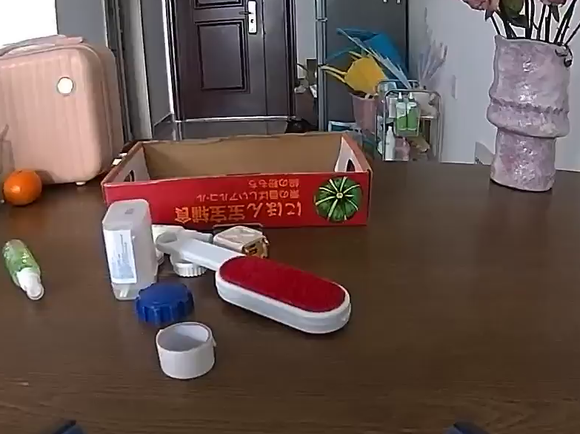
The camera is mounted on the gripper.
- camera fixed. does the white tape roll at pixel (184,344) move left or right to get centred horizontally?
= right
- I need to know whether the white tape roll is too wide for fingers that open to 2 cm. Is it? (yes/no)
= Yes
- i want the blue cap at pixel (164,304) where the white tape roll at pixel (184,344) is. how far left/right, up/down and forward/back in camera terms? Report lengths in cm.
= 2.6 right, then 3.2 down, then 4.9 back
